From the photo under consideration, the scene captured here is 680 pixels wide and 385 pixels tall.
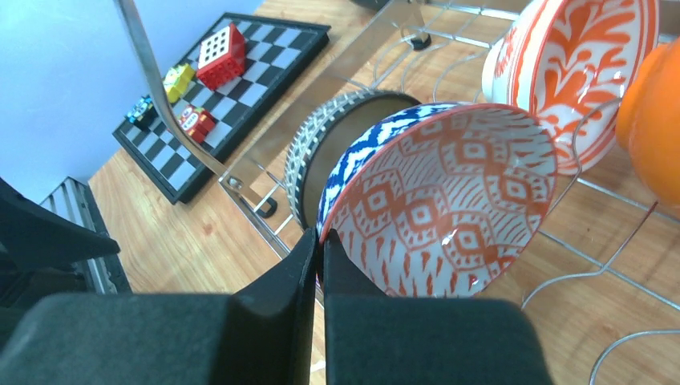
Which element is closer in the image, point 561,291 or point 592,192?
point 561,291

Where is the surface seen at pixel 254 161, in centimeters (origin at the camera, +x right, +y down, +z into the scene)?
(-7.8, -2.7, 32.6)

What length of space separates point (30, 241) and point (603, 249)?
16.87 inches

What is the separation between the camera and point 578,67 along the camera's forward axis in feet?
0.763

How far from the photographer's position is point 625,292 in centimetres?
20.7

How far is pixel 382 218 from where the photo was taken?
18.7 centimetres

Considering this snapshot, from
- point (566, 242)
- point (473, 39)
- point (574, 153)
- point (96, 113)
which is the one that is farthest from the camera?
point (96, 113)

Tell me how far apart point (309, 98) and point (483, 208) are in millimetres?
206

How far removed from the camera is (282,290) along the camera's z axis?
0.265 feet

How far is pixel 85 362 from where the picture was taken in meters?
0.030

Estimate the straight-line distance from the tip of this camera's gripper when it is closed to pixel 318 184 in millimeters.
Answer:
46

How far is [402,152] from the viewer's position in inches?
6.62

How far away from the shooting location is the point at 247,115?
0.451 metres

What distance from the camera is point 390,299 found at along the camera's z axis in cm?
3.4

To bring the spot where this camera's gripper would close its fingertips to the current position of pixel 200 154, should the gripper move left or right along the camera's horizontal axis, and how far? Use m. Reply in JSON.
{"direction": "left", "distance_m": 0.108}

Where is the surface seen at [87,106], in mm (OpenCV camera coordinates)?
(-444, -150, 607)

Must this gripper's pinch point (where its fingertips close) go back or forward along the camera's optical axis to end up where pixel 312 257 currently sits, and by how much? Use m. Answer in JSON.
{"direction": "back", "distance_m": 0.043}

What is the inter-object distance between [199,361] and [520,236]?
18.4 centimetres

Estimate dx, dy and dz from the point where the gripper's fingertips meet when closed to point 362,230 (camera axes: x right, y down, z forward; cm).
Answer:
(1.9, 0.1, 3.0)

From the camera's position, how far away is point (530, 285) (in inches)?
9.09

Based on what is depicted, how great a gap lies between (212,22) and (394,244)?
65.9 cm

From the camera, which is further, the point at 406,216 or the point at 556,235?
the point at 556,235

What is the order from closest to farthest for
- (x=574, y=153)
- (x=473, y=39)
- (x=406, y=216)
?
1. (x=406, y=216)
2. (x=574, y=153)
3. (x=473, y=39)

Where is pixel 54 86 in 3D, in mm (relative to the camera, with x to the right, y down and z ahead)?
(-470, -174, 569)

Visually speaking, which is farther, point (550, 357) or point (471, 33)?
point (471, 33)

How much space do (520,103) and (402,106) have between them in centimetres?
6.2

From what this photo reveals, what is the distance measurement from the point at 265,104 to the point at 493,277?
1.183 feet
